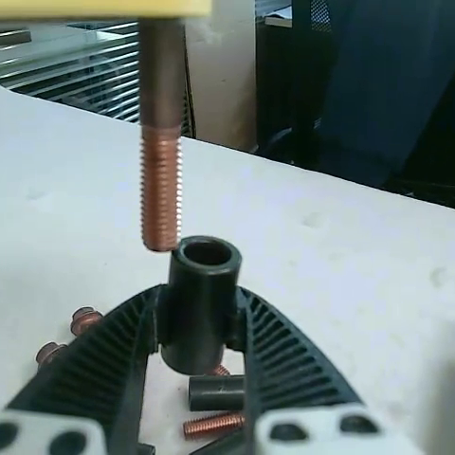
the sleeve near (x=202, y=269) width estimate (metres): 0.02
the sleeve near (x=202, y=269) depth estimate (metres): 0.11
longest side of the sleeve near (x=202, y=269) (metres): 0.04
the bolt near (x=160, y=180) depth (metres): 0.10
